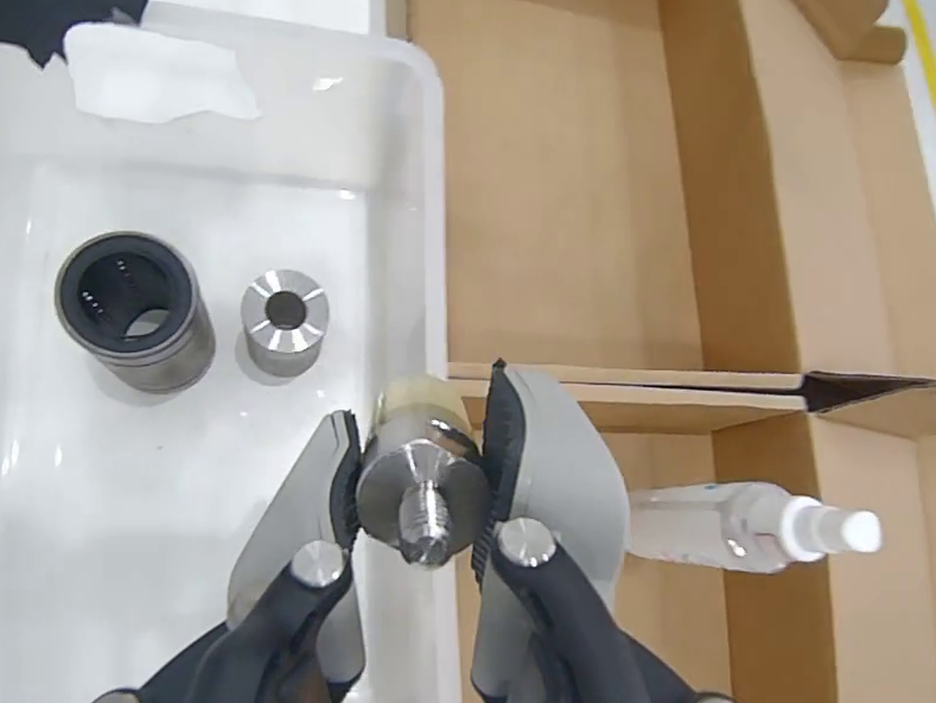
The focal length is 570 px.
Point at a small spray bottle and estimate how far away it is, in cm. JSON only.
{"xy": [747, 529], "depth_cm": 23.8}
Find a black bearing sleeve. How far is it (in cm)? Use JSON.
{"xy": [133, 309], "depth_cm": 26.7}
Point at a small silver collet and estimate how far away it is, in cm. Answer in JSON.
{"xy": [284, 322], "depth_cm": 25.8}
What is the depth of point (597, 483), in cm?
10.0
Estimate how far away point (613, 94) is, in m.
0.380
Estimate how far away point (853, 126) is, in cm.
45.8
